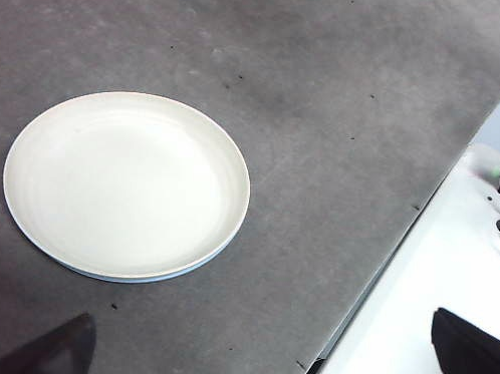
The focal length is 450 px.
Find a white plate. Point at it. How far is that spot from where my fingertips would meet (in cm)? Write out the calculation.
Where the fingertips would meet: at (269, 323), depth ≈ 12.3 cm
White plate: at (128, 183), depth ≈ 42.1 cm
Forward = object depth - fingertip depth = 42.1 - 12.3 = 29.8 cm
Right of the fingertips ≈ -12.8 cm
Down from the fingertips ≈ -5.7 cm
Total distance = √(forward² + right² + down²) = √(29.8² + (-12.8)² + (-5.7)²) = 32.9 cm
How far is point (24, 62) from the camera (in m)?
0.470
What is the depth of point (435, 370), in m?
0.398
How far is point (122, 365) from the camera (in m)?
0.346
